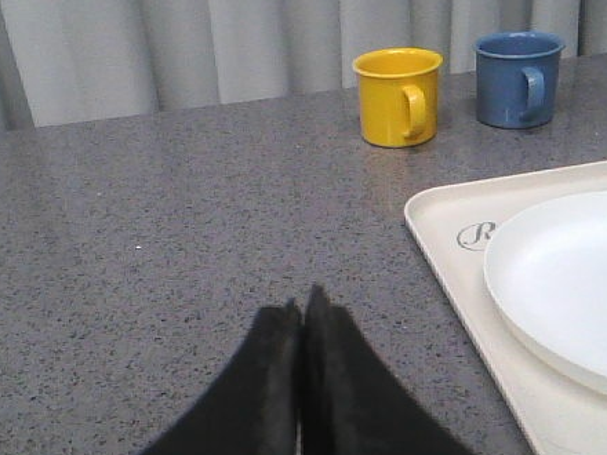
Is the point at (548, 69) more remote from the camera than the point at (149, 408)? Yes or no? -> yes
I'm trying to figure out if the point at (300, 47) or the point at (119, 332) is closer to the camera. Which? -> the point at (119, 332)
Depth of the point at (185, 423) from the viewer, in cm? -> 8.1 centimetres
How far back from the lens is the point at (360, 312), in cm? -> 39.5 centimetres
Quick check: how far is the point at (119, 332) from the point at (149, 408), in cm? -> 7.0 centimetres
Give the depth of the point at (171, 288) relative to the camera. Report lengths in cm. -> 43.3 centimetres
